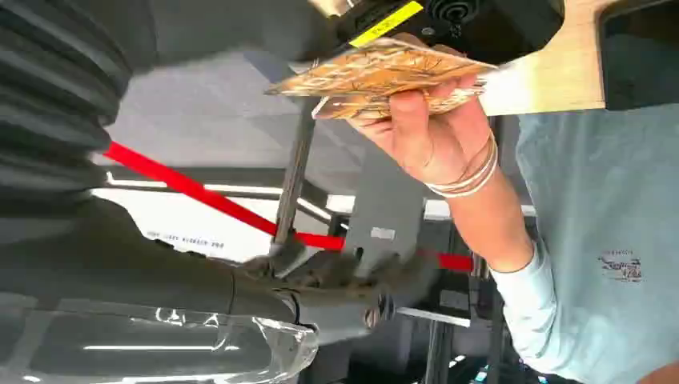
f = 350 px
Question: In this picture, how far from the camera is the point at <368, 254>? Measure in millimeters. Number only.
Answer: 944

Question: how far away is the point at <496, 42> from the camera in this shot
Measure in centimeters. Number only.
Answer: 30.5

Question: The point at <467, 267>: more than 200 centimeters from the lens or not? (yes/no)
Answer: no

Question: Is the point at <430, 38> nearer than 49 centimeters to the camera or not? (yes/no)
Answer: yes

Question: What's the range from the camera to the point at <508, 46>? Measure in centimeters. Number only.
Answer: 31.0

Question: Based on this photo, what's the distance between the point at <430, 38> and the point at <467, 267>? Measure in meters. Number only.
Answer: 0.991

